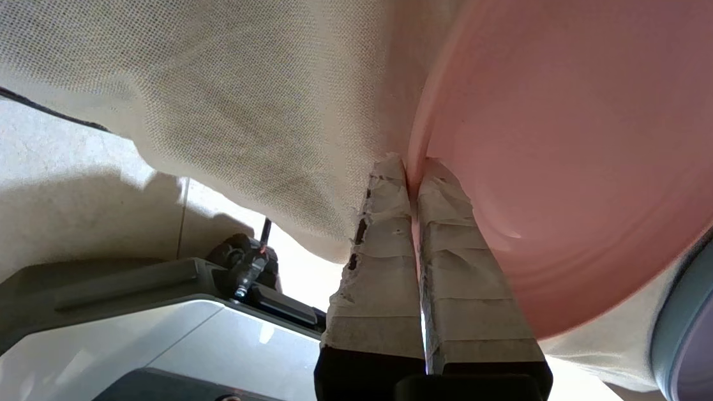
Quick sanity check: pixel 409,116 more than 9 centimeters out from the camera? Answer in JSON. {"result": true}
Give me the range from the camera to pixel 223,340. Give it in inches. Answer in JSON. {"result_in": 17.1}
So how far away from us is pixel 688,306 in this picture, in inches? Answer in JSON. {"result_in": 10.1}
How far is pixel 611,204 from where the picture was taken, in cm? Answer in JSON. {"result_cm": 20.2}
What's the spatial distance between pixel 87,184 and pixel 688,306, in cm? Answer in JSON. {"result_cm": 64.1}
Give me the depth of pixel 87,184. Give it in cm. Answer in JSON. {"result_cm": 55.2}
